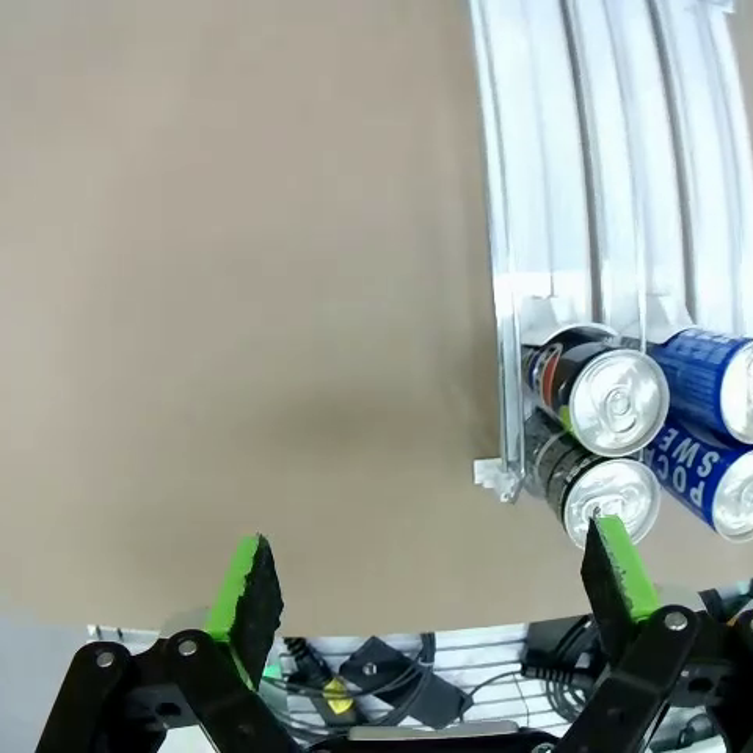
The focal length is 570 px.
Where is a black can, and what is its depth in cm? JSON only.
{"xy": [604, 391], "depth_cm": 25.6}
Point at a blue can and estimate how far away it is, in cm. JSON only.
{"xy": [730, 485], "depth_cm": 24.7}
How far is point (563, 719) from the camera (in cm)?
59.5
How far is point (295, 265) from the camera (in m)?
0.366
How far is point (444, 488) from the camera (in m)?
0.394
